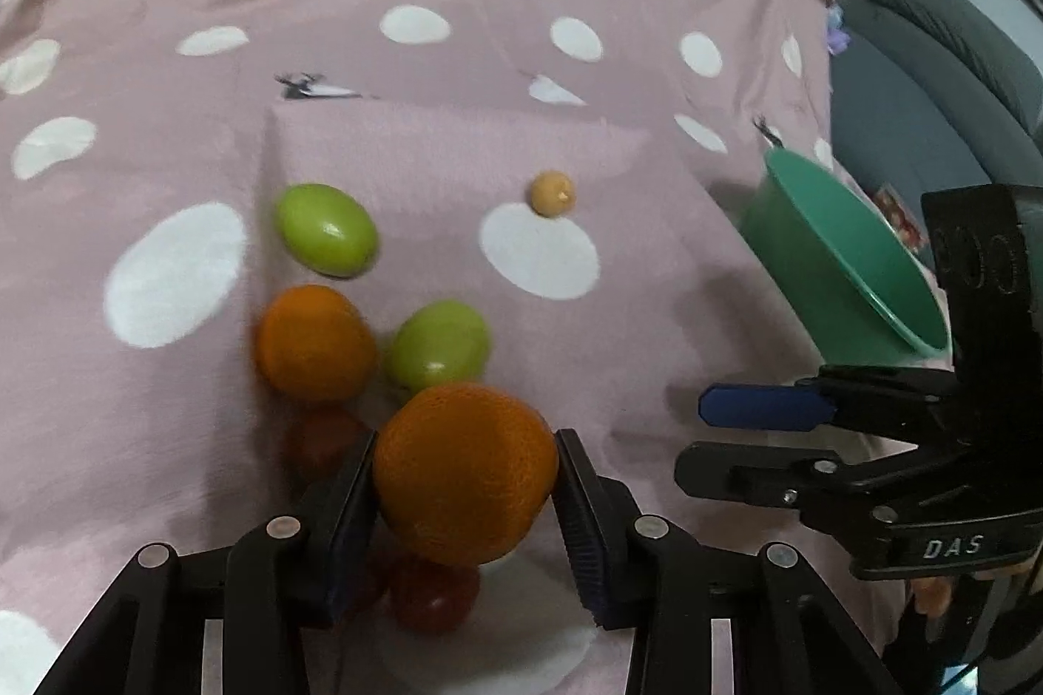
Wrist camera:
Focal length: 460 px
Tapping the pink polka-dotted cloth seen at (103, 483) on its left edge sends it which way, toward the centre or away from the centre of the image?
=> toward the centre
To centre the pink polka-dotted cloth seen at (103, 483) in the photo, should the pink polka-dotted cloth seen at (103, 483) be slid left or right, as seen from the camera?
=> right
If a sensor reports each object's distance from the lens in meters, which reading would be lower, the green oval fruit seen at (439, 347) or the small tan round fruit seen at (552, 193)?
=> the green oval fruit
